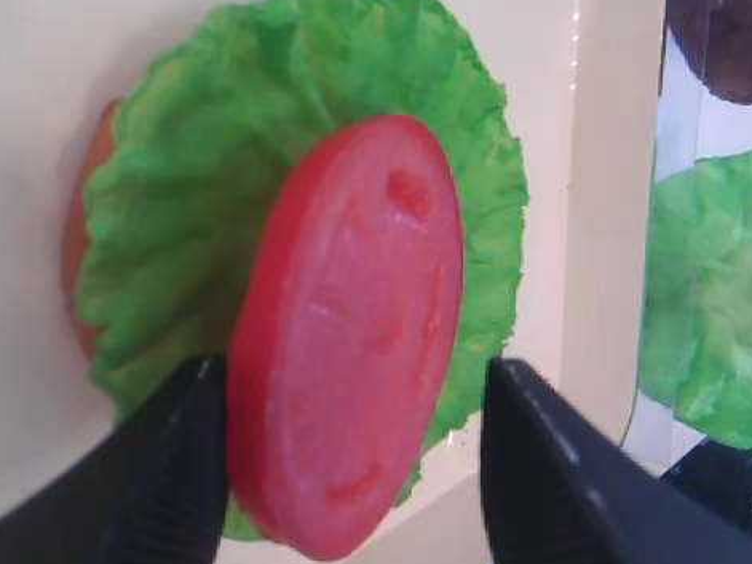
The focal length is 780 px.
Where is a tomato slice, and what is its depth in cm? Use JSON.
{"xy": [348, 329], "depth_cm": 12.3}
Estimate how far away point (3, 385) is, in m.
0.14
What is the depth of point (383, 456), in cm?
13.6
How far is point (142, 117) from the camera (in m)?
0.13
